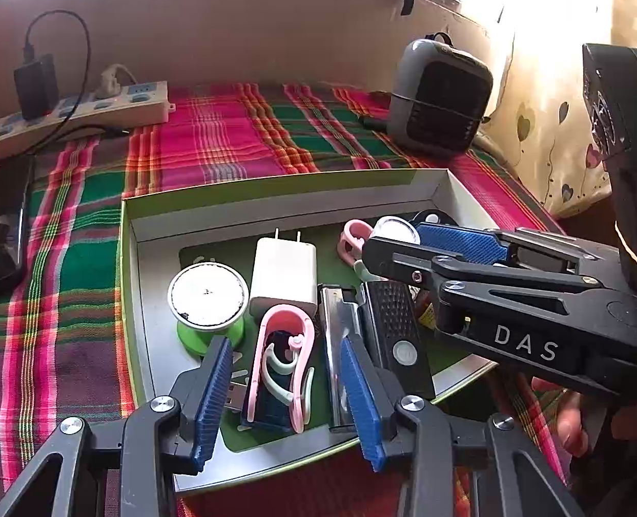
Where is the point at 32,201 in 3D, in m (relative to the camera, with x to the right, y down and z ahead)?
(-0.225, -0.047, 0.170)

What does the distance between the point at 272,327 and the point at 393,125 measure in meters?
0.287

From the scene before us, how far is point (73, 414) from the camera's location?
9.9cm

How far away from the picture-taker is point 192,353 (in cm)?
13.7

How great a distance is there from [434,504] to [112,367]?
0.143 meters

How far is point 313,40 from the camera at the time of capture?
37.0cm

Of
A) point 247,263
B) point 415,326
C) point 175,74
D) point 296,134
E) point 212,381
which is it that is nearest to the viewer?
point 212,381

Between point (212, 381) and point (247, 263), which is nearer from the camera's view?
point (212, 381)

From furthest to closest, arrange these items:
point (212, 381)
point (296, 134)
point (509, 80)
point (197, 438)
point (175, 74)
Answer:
point (509, 80), point (175, 74), point (296, 134), point (212, 381), point (197, 438)

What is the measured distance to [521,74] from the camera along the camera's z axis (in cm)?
42.5

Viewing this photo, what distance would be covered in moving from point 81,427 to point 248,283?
4.79 inches

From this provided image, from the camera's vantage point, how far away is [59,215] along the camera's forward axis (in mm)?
169

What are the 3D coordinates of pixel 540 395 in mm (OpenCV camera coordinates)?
(158, 93, 165)

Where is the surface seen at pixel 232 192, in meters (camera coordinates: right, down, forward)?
(-0.049, -0.039, 0.176)

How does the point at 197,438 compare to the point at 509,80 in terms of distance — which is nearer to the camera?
the point at 197,438

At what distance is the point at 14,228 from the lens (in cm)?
14.0

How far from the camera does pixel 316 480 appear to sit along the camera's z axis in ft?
0.370

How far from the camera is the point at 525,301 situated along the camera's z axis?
8.0 centimetres

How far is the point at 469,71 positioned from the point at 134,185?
345 millimetres

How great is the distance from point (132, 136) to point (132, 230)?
14.9 cm

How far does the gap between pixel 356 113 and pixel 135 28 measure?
0.312 meters

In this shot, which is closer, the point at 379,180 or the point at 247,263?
the point at 247,263

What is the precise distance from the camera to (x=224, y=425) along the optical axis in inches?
4.64
